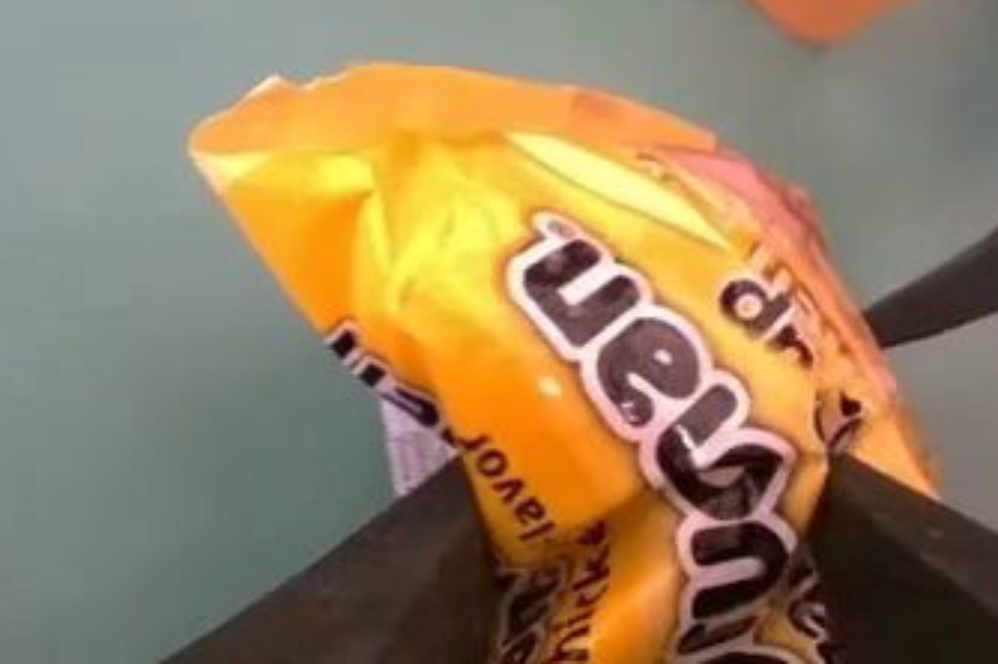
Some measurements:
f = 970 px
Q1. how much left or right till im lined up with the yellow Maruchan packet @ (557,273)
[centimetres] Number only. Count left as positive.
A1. 1.1

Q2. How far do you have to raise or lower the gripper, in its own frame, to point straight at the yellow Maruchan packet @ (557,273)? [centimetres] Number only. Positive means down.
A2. -3.1

